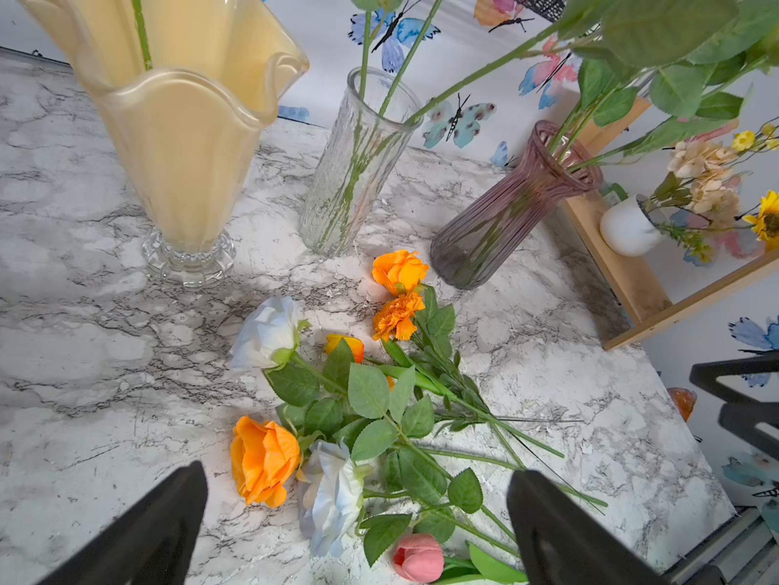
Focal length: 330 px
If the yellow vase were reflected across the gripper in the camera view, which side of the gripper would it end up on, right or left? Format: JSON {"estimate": "right"}
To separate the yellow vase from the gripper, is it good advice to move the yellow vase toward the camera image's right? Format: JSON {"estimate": "no"}
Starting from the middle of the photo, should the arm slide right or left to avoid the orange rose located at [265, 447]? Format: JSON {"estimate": "right"}
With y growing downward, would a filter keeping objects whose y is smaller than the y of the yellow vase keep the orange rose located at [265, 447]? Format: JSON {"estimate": "no"}
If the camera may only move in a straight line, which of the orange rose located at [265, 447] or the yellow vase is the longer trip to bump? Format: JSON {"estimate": "the orange rose"}
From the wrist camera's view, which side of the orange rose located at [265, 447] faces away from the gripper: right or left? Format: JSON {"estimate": "left"}
